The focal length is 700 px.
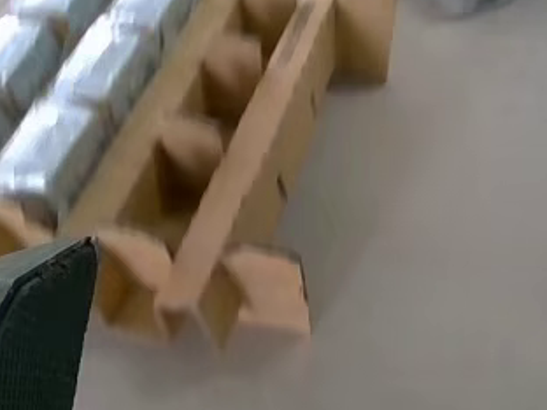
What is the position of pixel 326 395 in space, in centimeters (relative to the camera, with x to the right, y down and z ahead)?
(1.7, 6.1, 21.7)

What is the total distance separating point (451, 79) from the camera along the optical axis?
0.982 feet

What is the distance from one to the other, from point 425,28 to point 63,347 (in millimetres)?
274

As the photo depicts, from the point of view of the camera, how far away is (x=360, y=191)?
0.266 meters

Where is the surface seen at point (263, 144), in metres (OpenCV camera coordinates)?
(-0.003, -0.020, 0.238)

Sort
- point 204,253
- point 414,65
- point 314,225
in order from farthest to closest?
point 414,65
point 314,225
point 204,253

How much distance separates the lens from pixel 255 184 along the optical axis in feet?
0.756

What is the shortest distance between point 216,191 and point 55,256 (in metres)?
0.139

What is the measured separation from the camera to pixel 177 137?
0.788 ft

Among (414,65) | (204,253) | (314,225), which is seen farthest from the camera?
(414,65)

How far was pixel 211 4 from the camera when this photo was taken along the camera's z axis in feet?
0.957

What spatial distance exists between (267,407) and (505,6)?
0.222 meters

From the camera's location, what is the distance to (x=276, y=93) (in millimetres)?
255

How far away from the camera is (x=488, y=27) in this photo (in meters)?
0.318

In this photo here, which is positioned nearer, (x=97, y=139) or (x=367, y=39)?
(x=97, y=139)

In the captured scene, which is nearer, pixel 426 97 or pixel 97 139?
pixel 97 139

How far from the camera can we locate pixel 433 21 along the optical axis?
1.065ft

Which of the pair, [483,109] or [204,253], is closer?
[204,253]

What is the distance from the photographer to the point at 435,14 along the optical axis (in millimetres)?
328

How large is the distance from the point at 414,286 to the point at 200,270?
7.7 cm

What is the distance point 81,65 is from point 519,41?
0.191 m

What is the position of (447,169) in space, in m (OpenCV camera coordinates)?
(0.068, -0.013, 0.268)
